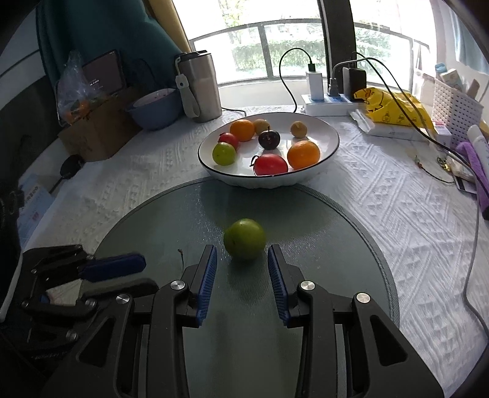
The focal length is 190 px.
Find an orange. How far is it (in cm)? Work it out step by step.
Position in the image: (241, 129)
Edge pixels: (234, 121), (252, 137)
Span in pixels = √((252 - 234)² + (137 - 121)²) = 24 px
Actual span ≈ 3.5 cm
Depth = focal length · actual span / span in pixels = 190 · 3.5 / 24 = 27.7 cm
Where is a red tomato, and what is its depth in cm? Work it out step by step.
Position in the image: (226, 137)
Edge pixels: (219, 135), (238, 144)
Span in pixels = √((238 - 219)² + (144 - 135)²) = 21 px
Actual span ≈ 2.8 cm
Depth = focal length · actual span / span in pixels = 190 · 2.8 / 21 = 25.3 cm
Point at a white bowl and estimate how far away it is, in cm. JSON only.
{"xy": [247, 177], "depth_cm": 16.7}
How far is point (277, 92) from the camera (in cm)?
153.0
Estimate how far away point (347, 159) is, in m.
0.209
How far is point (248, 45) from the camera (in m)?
1.377
